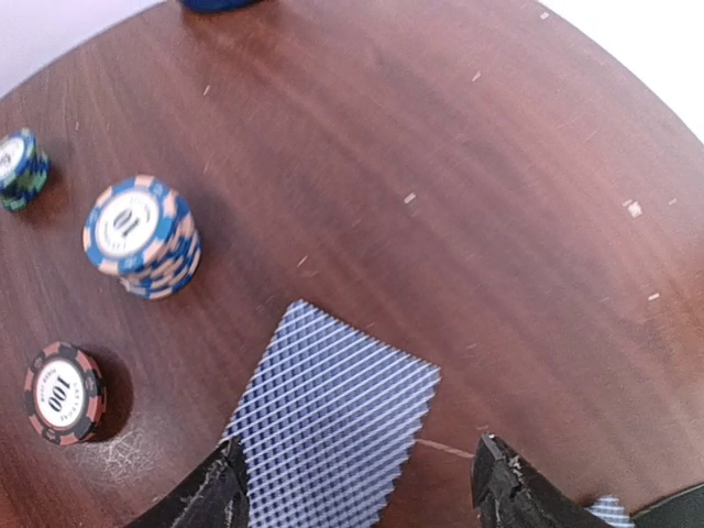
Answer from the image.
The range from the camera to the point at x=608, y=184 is 18.5 cm.
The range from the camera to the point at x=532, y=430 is 12.8 cm.
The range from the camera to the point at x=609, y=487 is 11.8 cm.
